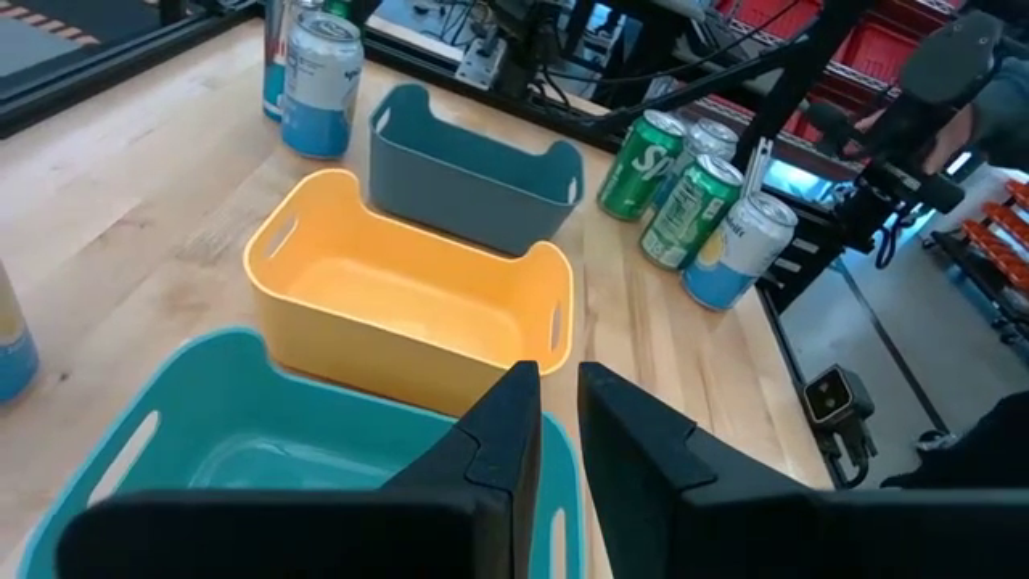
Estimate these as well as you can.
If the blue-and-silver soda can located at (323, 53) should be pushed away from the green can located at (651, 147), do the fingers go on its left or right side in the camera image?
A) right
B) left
A

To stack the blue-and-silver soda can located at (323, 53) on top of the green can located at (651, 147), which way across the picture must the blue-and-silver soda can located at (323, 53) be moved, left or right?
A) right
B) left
A

